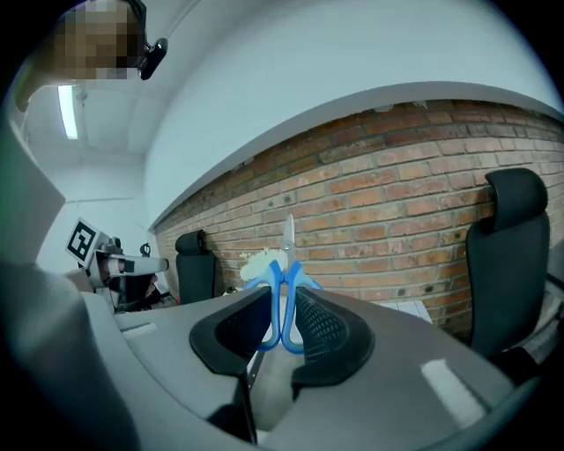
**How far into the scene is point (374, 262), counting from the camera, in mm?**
389 millimetres

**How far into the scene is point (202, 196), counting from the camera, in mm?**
866 millimetres

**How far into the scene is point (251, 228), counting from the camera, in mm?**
645 millimetres

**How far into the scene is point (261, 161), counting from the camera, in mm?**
576 millimetres

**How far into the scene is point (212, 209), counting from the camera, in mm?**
806 millimetres

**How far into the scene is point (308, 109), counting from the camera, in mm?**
313 millimetres

